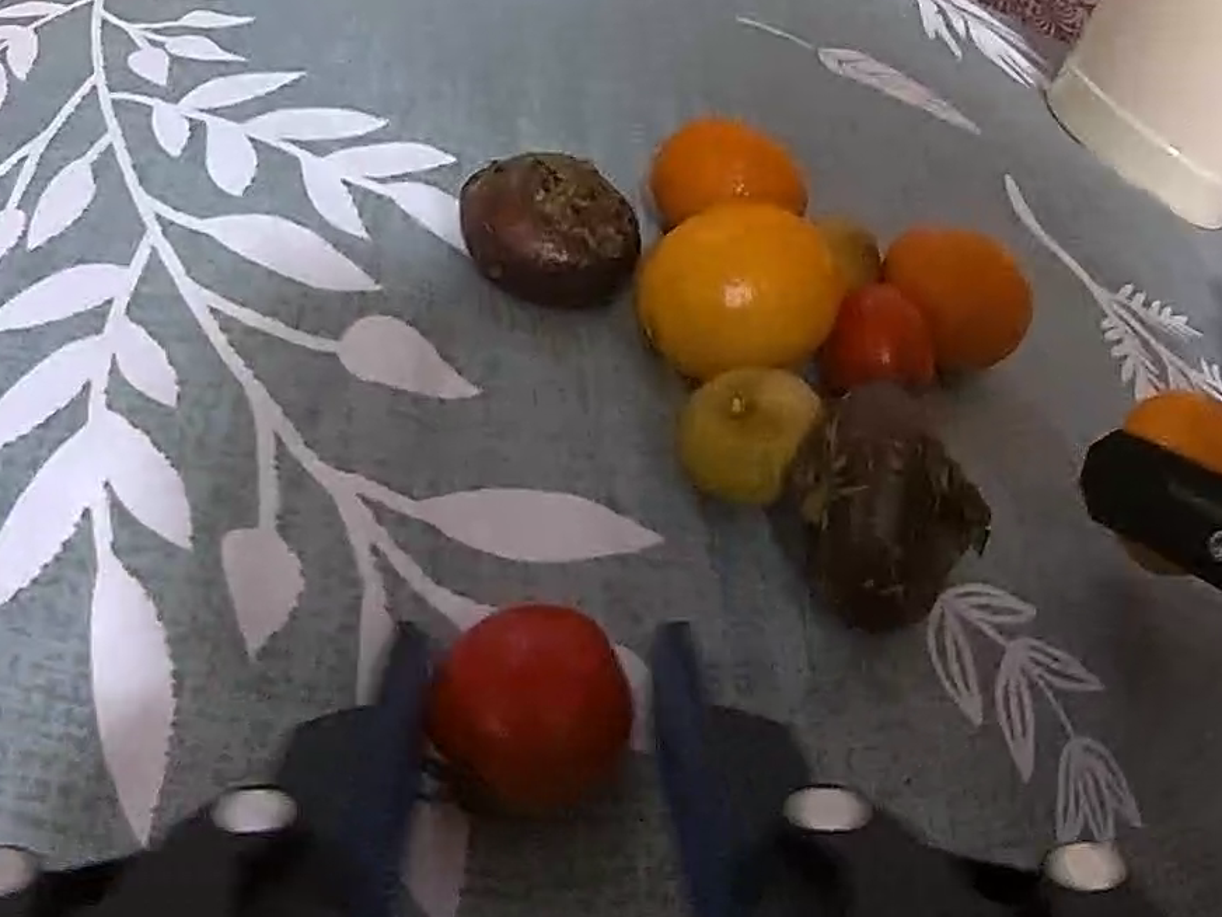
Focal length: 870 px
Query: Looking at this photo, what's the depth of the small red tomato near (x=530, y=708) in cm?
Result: roughly 10.4 centimeters
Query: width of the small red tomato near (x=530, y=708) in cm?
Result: roughly 2.6 centimeters
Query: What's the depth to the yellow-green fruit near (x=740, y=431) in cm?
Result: roughly 15.0 centimeters
